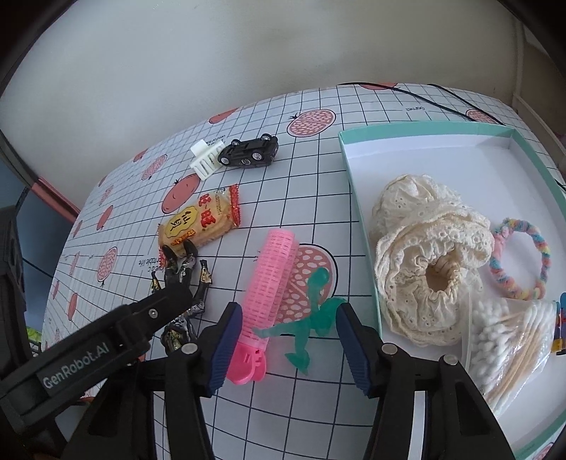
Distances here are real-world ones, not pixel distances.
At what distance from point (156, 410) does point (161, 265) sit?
5.89 inches

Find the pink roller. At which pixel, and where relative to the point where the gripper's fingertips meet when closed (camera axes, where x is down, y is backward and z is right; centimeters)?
(270, 279), offset (-1.7, -0.8, -1.2)

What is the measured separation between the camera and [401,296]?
0.352 feet

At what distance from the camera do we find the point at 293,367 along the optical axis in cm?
12.9

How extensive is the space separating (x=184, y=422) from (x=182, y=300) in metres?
0.088

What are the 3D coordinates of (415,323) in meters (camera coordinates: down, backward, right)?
(0.040, -0.097, 0.069)

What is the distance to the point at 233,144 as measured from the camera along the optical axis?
9.37 inches

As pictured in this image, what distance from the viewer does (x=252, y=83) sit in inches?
14.26

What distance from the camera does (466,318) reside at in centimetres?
7.9

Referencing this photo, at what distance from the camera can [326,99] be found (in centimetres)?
27.0

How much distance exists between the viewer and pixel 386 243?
10.1cm

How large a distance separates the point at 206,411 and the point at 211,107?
567 millimetres

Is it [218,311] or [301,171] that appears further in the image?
[301,171]

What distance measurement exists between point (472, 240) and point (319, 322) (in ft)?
0.343

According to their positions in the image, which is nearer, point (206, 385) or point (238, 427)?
point (206, 385)

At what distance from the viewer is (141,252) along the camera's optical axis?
24.2cm

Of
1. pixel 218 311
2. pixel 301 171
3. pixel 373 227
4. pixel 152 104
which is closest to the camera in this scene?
pixel 373 227

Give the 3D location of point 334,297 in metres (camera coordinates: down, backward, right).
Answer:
(0.032, -0.143, 0.032)
